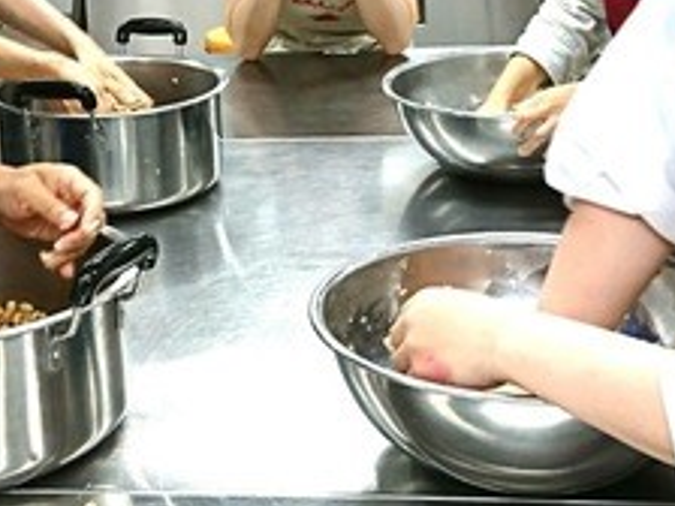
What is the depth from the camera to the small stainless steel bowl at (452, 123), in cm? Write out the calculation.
Edges: (385, 76), (540, 177)
True span parallel to the image plane ≈ 23.7 cm
Apparent span = √((540 - 385)² + (177 - 76)²) = 185 px
Focal length ≈ 1380 px
Depth = focal length × true span / apparent span = 1380 × 23.7 / 185 = 176.8 cm
